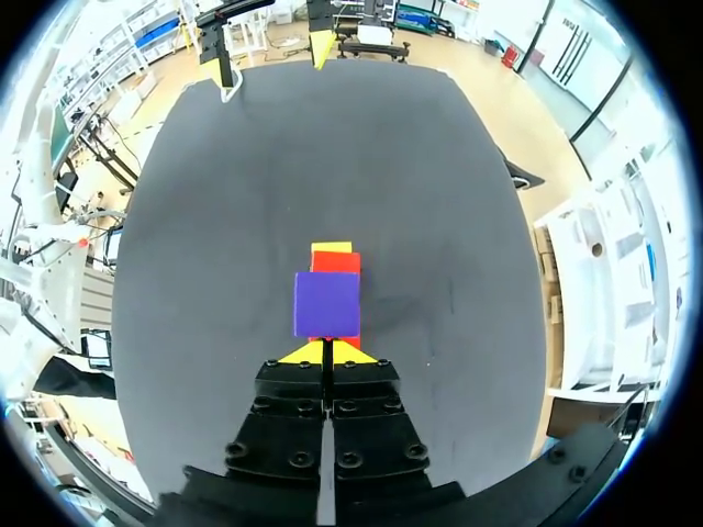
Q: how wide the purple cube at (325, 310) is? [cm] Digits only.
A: 3.4
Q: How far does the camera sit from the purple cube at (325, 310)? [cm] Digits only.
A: 12.0
